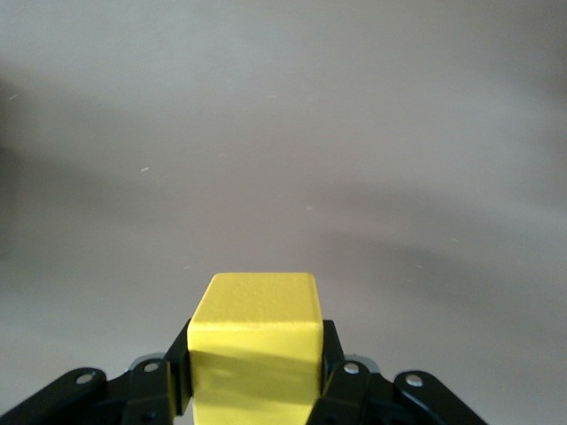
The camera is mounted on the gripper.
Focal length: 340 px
Given the point at column 482, row 32 and the point at column 449, row 346, the farther one from the lens is the point at column 449, row 346.
The point at column 426, row 34 has a depth from the camera of 370 mm.
The depth of the point at column 144, row 103 minus the depth of the point at column 218, row 323 comes out to 295 mm.
With the point at column 33, row 166 set to zero depth, the point at column 50, row 339 sits at 91 mm.
The direct distance between the point at column 426, row 34 and the point at column 144, row 103 works out to 335 mm.
Straight-line distance, the point at column 33, row 166 to the point at column 50, row 339: 284 mm.
